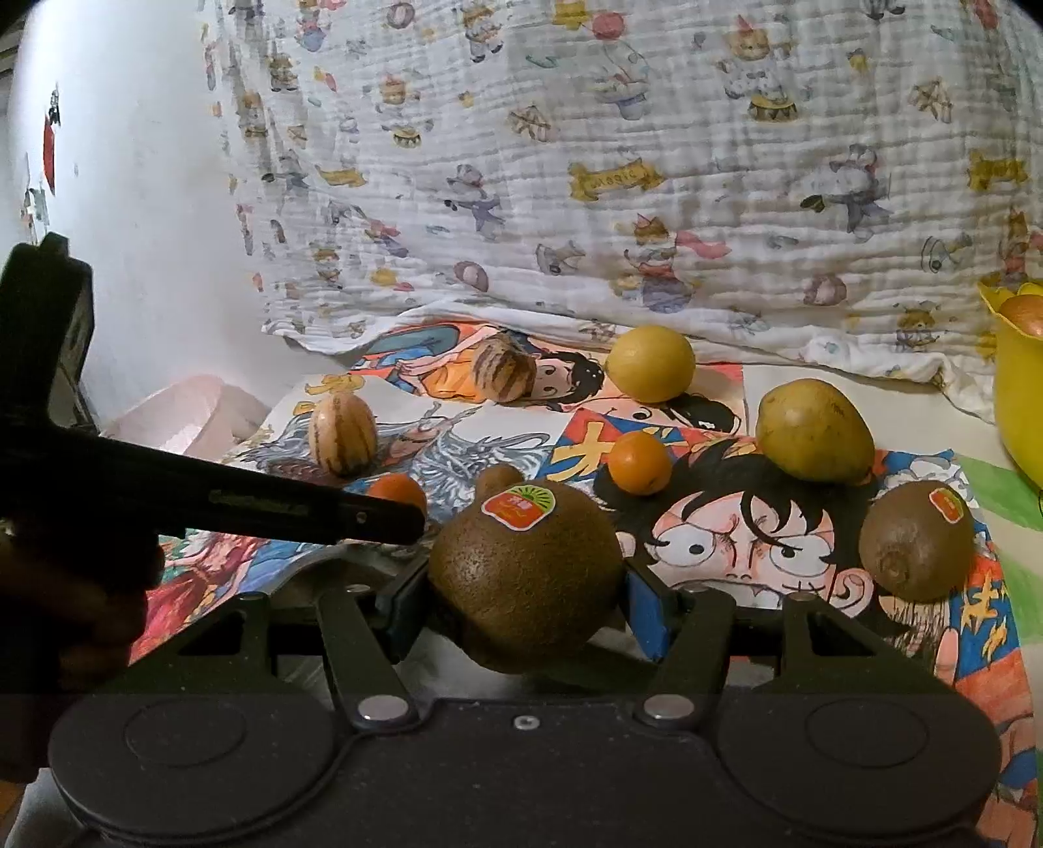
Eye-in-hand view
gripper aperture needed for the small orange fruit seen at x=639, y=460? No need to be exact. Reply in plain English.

Around 3cm across.

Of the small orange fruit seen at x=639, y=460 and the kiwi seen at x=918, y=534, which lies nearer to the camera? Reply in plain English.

The closer one is the kiwi.

